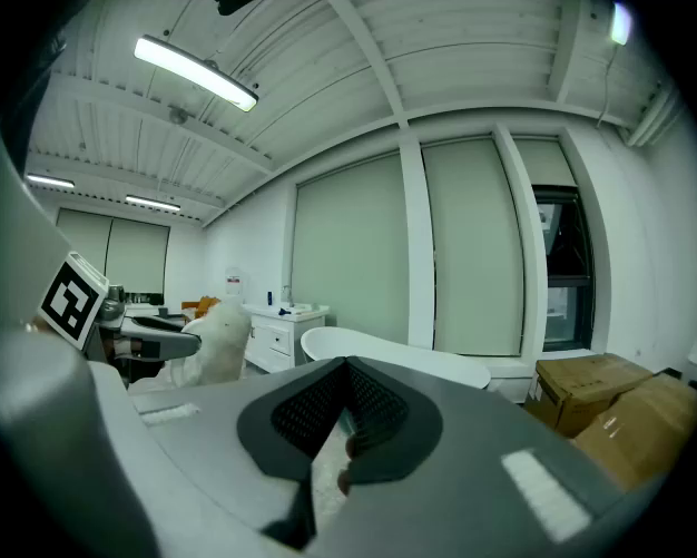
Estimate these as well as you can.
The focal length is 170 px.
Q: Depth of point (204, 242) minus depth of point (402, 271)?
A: Around 223cm, I think.
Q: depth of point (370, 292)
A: The camera is 159cm from point (370, 292).
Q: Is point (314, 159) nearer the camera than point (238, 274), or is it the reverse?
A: It's point (314, 159).
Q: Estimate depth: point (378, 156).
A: Estimated at 158cm.
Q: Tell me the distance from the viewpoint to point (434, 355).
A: Approximately 112cm.
